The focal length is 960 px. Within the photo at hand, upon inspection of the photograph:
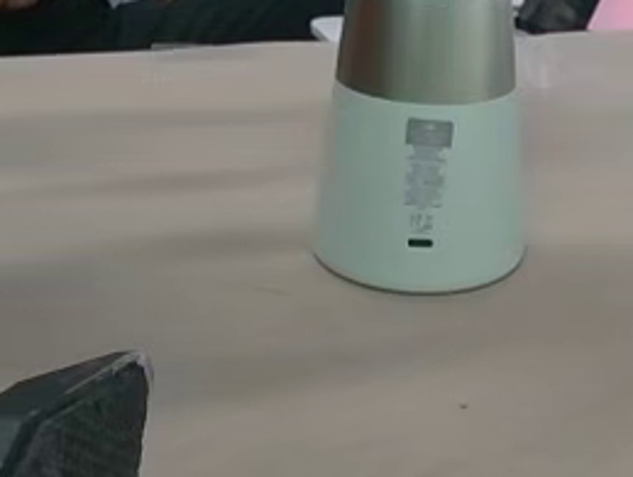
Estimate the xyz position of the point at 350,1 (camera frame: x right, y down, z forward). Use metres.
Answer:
(0.012, -0.082, 0.336)

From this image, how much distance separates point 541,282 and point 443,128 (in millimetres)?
71

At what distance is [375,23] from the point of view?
326mm

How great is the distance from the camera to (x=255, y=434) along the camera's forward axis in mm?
265

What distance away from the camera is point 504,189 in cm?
33.7

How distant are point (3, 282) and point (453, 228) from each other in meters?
0.16

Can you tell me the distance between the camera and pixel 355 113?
0.34 meters

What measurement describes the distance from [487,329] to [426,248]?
3.7 cm

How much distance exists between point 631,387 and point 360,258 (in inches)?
4.26

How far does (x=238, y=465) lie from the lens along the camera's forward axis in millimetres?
253

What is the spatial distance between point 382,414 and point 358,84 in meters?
0.12

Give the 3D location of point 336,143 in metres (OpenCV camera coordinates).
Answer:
(0.007, -0.034, 0.351)

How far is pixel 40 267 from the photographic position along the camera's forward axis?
1.180ft

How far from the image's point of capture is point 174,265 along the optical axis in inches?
14.20

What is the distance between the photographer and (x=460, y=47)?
318mm

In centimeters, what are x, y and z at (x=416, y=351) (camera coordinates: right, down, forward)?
(3.2, 3.7, 30.6)

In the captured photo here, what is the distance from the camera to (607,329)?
316 mm

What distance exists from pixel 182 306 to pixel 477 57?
13.1cm
